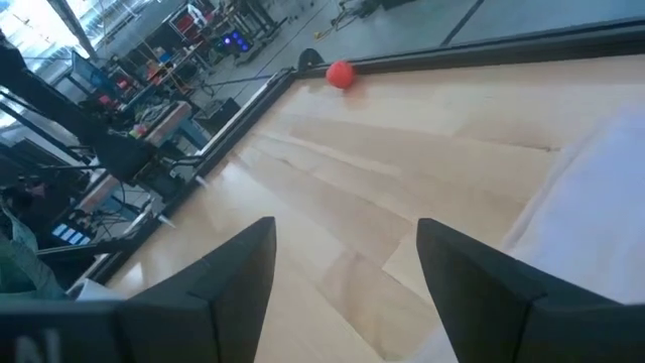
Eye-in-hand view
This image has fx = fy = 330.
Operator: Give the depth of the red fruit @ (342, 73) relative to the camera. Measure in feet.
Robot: 1.7 ft
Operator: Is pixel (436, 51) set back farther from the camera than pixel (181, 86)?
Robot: No
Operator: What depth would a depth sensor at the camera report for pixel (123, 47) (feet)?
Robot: 13.4 ft
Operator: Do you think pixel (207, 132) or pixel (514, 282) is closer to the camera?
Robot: Pixel (514, 282)
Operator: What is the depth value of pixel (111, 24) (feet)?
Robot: 13.0 ft
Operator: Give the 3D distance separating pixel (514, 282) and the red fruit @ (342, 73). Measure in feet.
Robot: 1.6 ft
